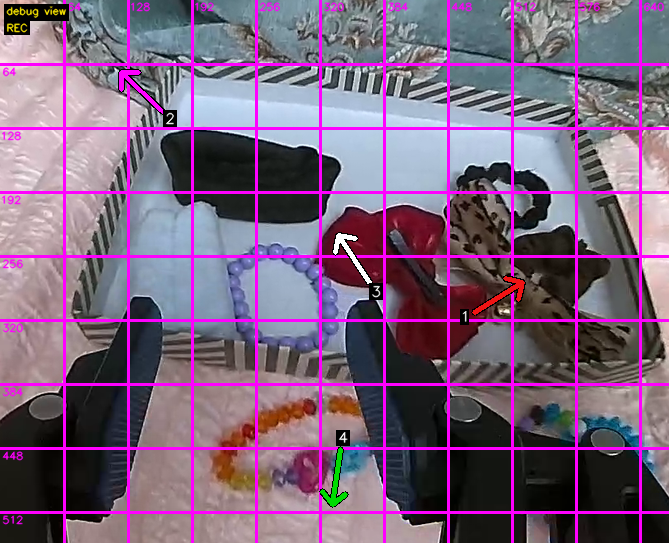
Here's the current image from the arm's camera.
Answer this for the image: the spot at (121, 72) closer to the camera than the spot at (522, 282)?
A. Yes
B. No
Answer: B
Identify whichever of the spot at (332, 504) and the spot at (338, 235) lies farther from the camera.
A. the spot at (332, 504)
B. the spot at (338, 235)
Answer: B
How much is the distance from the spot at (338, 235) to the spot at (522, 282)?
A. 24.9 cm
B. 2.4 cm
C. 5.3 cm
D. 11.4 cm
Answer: D
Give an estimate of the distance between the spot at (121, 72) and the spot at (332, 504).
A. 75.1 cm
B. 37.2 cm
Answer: B
